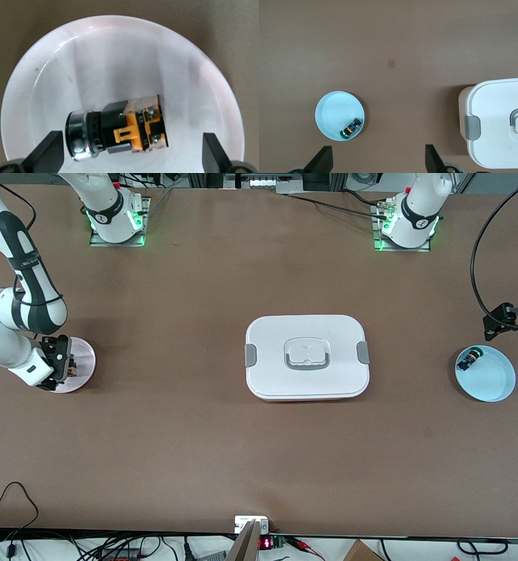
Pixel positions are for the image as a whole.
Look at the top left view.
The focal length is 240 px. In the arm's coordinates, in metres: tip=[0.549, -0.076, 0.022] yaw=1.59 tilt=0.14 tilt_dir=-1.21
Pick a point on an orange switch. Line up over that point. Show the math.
Orange switch: at (118, 131)
Spot straight below the gripper: (135, 138)
Gap right in the picture ≈ -0.008 m
Gap up in the picture ≈ 0.011 m
Picture right, in the arm's axes = (cos(yaw), sin(yaw)) = (cos(1.59), sin(1.59)) = (-0.019, 1.000)
Picture up, in the arm's axes = (-sin(yaw), cos(yaw)) = (-1.000, -0.019)
Move = gap right × picture right + gap up × picture up = -0.008 × (-0.019, 1.000) + 0.011 × (-1.000, -0.019) = (-0.011, -0.008) m
Goal = tip + move = (0.549, -0.076) + (-0.011, -0.008) = (0.538, -0.084) m
Distance to move = √((-0.011)² + (-0.008)²) = 0.014 m
Lined up to begin with (within 0.02 m)? 0.014 < 0.02, so yes
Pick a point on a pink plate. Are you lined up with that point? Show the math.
Pink plate: at (52, 75)
Spot straight below the gripper: (135, 138)
Gap right in the picture ≈ -0.071 m
Gap up in the picture ≈ 0.037 m
Picture right, in the arm's axes = (cos(yaw), sin(yaw)) = (cos(1.59), sin(1.59)) = (-0.019, 1.000)
Picture up, in the arm's axes = (-sin(yaw), cos(yaw)) = (-1.000, -0.019)
Move = gap right × picture right + gap up × picture up = -0.071 × (-0.019, 1.000) + 0.037 × (-1.000, -0.019) = (-0.036, -0.072) m
Goal = tip + move = (0.549, -0.076) + (-0.036, -0.072) = (0.513, -0.148) m
Distance to move = √((-0.036)² + (-0.072)²) = 0.080 m
Lined up (within 0.02 m)? 0.080 ≥ 0.02, so no
